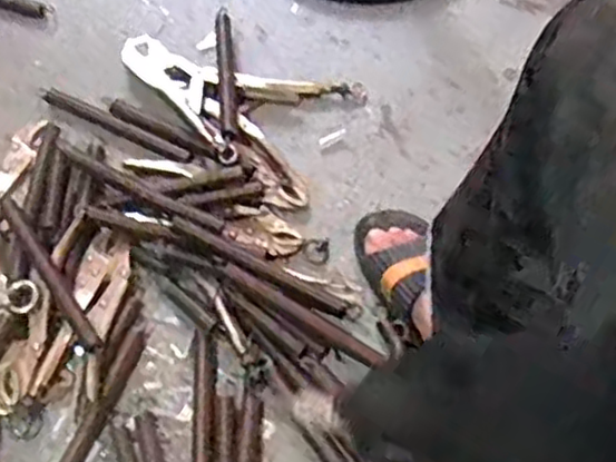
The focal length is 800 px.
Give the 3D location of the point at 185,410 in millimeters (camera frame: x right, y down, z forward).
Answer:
(-125, 183, 812)

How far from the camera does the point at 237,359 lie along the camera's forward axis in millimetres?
823

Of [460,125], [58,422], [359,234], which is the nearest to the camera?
[58,422]

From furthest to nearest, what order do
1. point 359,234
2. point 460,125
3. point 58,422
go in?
point 460,125 → point 359,234 → point 58,422

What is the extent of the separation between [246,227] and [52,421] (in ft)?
0.94

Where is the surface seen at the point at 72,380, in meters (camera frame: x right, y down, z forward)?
(-0.239, 0.152, 0.799)

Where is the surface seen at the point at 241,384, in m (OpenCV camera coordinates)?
(-0.068, 0.156, 0.816)

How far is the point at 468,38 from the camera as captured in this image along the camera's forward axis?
1.02m

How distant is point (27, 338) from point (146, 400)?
13.8 cm

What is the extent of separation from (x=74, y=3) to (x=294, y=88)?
0.32 metres

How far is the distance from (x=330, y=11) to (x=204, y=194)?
12.42 inches

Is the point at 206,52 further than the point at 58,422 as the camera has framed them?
Yes

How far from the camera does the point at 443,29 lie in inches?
40.35

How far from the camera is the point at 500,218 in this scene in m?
0.57

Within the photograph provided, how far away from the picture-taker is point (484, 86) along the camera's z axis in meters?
0.99

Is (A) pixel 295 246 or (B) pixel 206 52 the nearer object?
(A) pixel 295 246

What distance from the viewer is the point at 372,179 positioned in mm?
936

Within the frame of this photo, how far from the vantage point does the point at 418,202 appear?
3.029ft

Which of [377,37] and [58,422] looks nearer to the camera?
[58,422]

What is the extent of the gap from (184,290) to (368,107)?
320 millimetres

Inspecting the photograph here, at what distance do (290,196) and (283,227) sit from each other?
4.2 centimetres

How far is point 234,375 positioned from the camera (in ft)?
2.69

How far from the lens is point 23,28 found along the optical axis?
1003 mm
